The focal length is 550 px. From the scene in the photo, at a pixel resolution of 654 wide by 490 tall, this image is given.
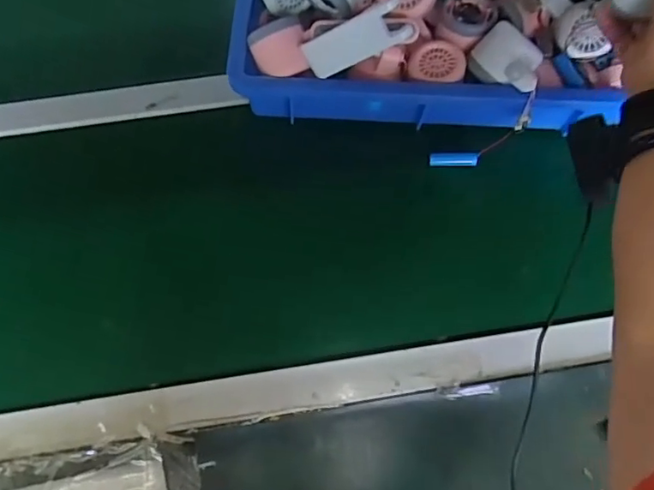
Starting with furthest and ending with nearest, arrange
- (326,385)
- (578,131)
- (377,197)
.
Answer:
1. (377,197)
2. (326,385)
3. (578,131)

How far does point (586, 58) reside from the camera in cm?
56.7

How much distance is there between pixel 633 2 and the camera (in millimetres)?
447

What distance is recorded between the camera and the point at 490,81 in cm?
54.8

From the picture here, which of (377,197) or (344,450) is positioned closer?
(344,450)

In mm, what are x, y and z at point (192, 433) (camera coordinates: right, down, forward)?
(-124, 173, 498)

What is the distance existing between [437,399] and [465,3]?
40.6 centimetres

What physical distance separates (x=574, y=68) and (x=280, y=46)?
0.297m

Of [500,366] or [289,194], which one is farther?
[289,194]

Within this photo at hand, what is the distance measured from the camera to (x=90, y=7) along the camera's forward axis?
0.831 metres

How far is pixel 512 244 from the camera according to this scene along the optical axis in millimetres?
581

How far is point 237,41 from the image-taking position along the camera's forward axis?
554 mm

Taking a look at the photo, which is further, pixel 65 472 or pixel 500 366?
pixel 500 366

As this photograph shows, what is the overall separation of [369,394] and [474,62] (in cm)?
34.3

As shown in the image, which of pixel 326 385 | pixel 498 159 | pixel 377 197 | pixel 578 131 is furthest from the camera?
pixel 377 197

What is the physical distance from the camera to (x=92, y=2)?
828mm

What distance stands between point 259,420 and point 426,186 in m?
0.311

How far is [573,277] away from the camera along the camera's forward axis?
0.541 m

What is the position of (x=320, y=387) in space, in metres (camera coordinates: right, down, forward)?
(-0.007, 0.136, 0.524)

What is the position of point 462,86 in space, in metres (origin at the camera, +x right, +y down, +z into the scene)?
(0.138, -0.163, 0.567)

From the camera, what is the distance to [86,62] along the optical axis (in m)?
0.863

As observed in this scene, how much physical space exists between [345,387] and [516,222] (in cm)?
24.4

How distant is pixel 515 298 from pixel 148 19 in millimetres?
712
